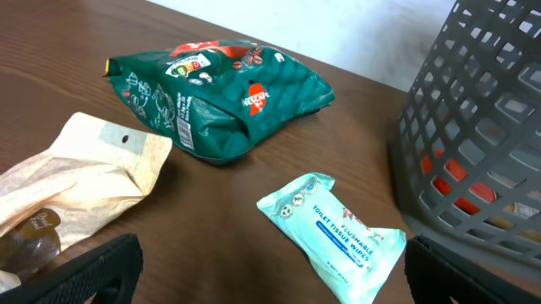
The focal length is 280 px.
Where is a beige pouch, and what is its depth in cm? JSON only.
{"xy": [73, 186], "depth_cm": 19.2}
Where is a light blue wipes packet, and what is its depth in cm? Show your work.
Position in the image: (353, 252)
Edge pixels: (295, 179), (384, 281)
Size in pixels = √((384 - 295)² + (281 - 179)²) = 135 px
Actual size ≈ 11.6 cm
Depth = focal length × actual size / size in pixels = 280 × 11.6 / 135 = 24.1 cm
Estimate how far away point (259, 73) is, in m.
0.32
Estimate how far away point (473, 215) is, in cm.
24.6
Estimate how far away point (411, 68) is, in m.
0.57
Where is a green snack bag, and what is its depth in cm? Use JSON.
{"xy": [215, 92], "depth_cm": 27.6}
